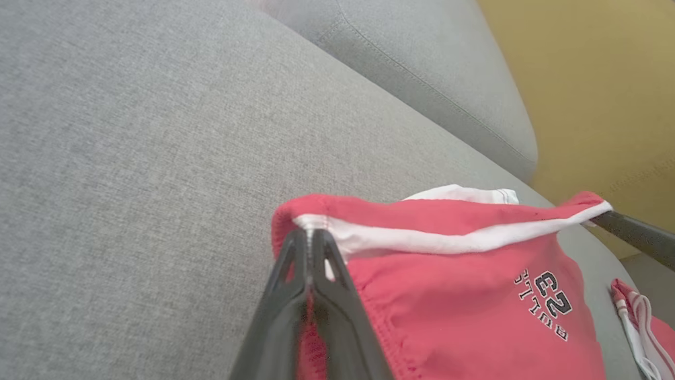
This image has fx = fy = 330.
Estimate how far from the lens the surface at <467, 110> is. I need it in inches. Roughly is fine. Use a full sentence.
The z-distance from the camera to the surface at <467, 110> is 24 inches.
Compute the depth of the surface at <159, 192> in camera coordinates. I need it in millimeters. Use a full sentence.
The surface at <159, 192> appears at a camera distance of 147 millimeters.
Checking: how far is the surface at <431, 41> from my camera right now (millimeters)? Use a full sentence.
In this image, the depth of the surface at <431, 41> is roughly 596 millimeters.
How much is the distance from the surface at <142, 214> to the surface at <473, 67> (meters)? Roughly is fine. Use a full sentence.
The real-world distance between the surface at <142, 214> and the surface at <473, 67> is approximately 0.67 meters.
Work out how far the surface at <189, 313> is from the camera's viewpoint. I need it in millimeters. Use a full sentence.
Looking through the camera, the surface at <189, 313> is about 129 millimeters away.
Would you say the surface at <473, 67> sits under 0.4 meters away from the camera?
no
